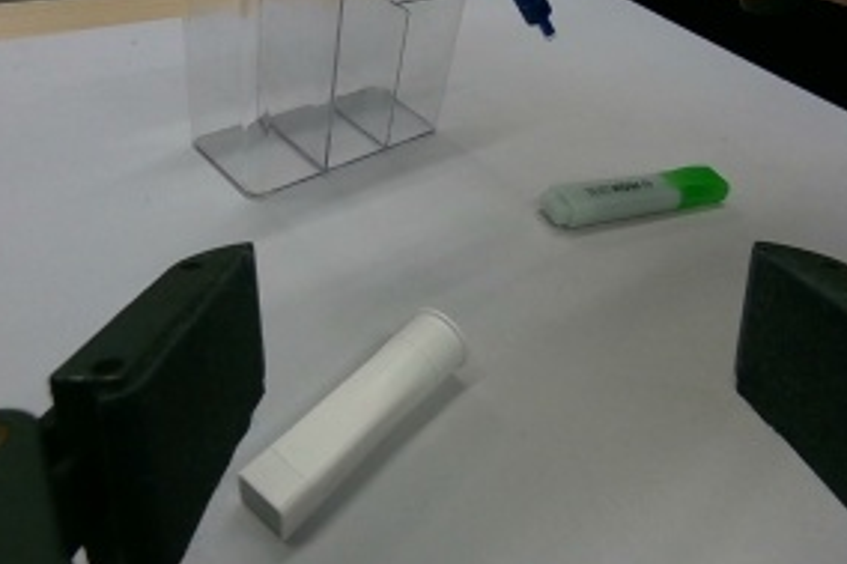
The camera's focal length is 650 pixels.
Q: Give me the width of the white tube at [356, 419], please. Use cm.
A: Close to 2.2 cm.
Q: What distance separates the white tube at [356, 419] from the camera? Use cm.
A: It's about 20.4 cm away.
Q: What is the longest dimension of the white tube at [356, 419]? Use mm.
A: Best guess, 90 mm.
